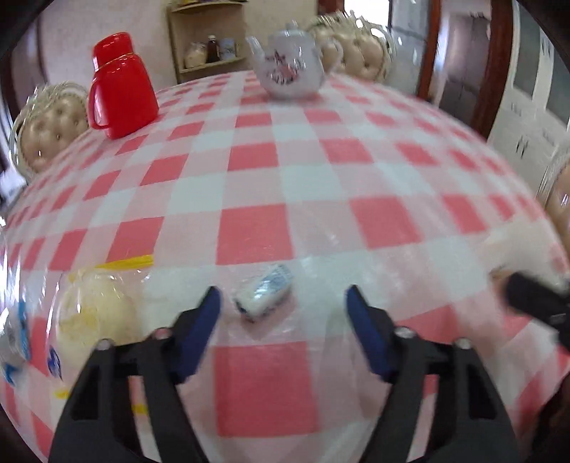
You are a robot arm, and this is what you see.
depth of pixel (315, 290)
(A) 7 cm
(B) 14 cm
(B) 14 cm
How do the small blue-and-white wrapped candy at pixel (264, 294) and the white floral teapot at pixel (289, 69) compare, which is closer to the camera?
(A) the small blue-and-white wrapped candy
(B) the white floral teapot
(A) the small blue-and-white wrapped candy
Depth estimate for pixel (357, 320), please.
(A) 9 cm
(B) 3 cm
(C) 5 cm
(A) 9 cm
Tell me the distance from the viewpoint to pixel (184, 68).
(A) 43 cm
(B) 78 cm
(B) 78 cm
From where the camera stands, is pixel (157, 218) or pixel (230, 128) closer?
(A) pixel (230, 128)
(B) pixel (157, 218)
(B) pixel (157, 218)
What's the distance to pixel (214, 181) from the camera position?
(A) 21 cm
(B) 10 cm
(A) 21 cm
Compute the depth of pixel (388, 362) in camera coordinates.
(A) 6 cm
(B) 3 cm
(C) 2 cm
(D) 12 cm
(A) 6 cm
